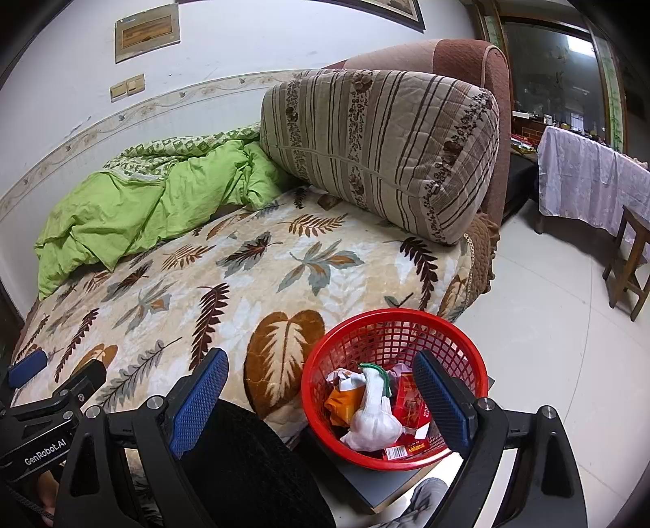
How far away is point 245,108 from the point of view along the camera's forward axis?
3.141 ft

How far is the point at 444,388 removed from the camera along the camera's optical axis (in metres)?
0.080

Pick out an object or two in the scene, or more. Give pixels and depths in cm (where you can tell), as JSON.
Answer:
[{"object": "covered table", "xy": [588, 178]}, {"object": "orange wrapper", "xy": [341, 401], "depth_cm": 26.1}, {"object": "red mesh basket", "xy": [406, 320]}, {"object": "red packet", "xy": [410, 401], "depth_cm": 27.8}, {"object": "tied white bag", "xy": [375, 418], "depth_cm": 21.7}]

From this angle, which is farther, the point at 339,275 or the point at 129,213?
the point at 129,213

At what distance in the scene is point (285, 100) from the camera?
60.4 centimetres

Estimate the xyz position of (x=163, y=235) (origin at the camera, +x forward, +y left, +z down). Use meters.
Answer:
(0.699, 0.521, -0.149)

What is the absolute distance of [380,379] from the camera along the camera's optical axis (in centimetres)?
23.9

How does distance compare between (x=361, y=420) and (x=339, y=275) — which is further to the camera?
(x=339, y=275)

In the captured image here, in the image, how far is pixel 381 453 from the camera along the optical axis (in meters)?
0.255

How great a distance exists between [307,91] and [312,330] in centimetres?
61.1

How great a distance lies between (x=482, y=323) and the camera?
77.2cm

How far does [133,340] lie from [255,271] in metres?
0.272

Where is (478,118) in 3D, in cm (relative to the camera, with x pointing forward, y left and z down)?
(27.2, -24.9, -25.6)

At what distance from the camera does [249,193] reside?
0.746 m

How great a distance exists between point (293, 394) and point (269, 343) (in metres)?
0.075

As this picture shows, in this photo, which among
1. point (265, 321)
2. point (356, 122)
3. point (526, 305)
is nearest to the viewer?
point (265, 321)

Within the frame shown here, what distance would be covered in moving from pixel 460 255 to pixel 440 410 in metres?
0.451

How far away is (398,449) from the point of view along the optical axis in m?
0.263
